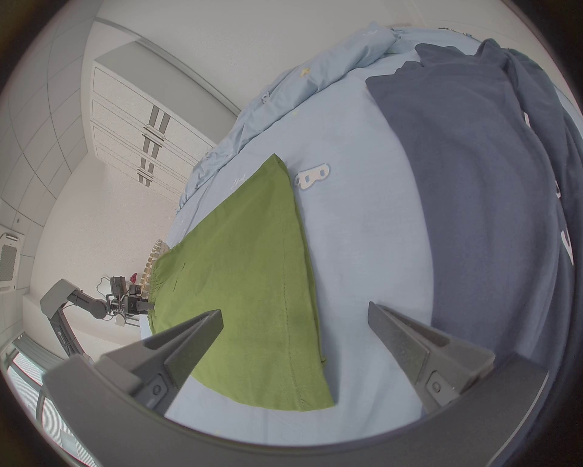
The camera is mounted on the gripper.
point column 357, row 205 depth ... 12.3 cm
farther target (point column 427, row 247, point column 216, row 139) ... Point column 216, row 139
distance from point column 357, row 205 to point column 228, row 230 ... 16.3 cm
